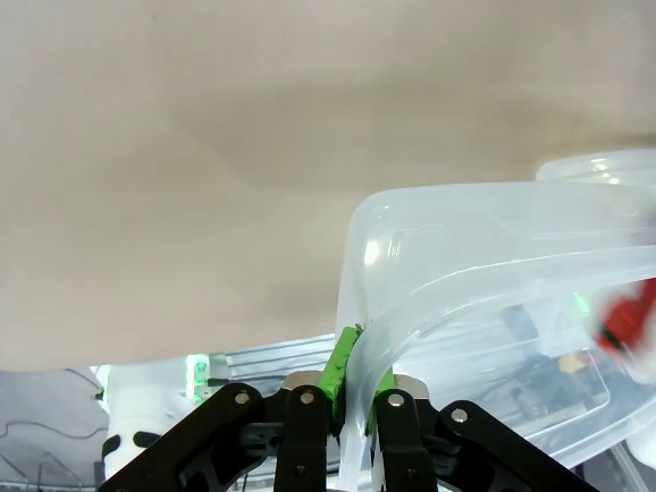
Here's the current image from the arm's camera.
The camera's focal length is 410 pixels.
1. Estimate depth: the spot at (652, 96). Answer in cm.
~33.6 cm
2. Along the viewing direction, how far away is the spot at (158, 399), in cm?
~50.5 cm
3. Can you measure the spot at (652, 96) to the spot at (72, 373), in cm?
~214.4 cm
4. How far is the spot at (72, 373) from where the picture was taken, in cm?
~159.8 cm
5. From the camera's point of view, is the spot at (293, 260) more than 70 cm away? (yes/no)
no
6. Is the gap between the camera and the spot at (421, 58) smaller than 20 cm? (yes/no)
no
